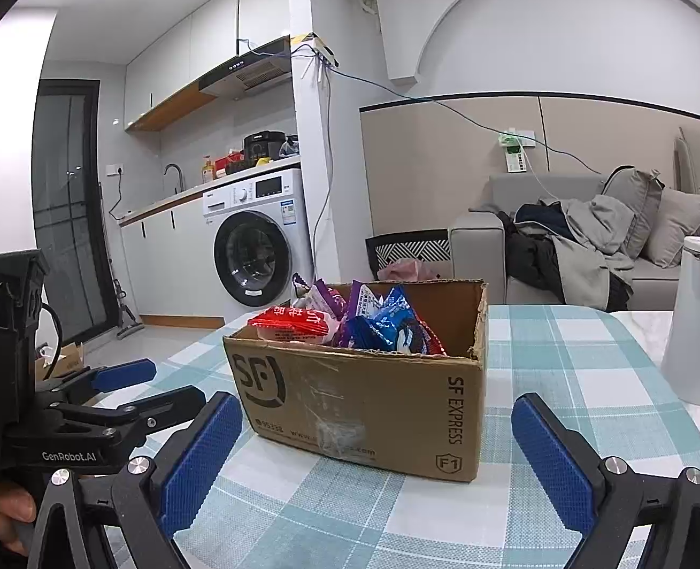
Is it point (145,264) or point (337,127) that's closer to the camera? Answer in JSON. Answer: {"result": "point (337,127)"}
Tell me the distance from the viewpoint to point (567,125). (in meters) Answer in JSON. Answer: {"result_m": 1.64}
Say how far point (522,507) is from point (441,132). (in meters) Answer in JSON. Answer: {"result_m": 2.16}
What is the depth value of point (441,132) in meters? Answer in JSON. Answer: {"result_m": 1.93}
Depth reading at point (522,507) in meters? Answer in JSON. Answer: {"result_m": 0.18}
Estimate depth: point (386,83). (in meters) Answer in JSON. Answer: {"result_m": 2.03}
